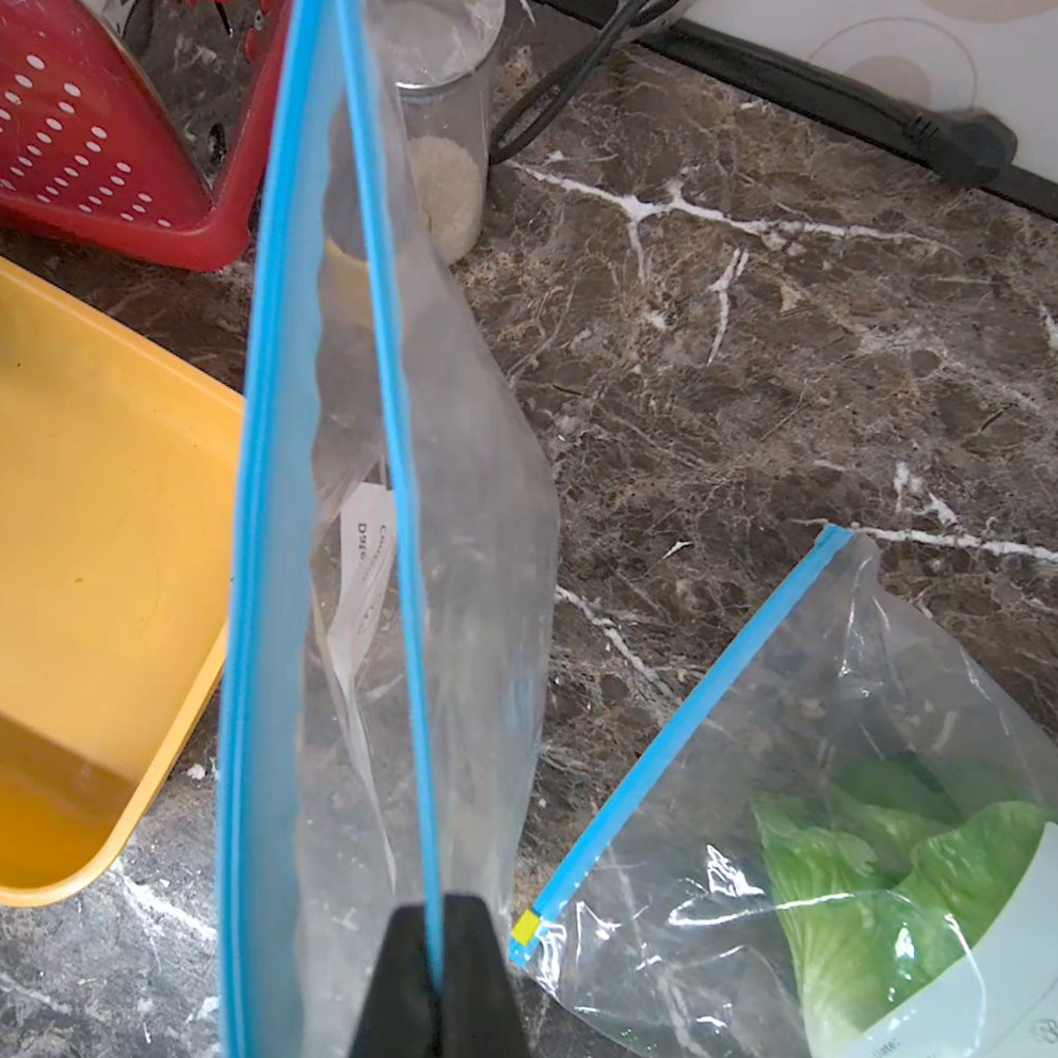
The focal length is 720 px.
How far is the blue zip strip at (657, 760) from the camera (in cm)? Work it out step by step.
True size ≈ 24.0 cm
Edge pixels: (538, 916), (838, 527)
Apparent size = √((838 - 538)² + (916 - 527)²) = 491 px
Distance = focal length × true size / apparent size = 720 × 24.0 / 491 = 35.2 cm
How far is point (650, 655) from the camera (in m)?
0.406
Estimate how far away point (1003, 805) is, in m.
0.312
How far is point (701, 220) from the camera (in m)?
0.435
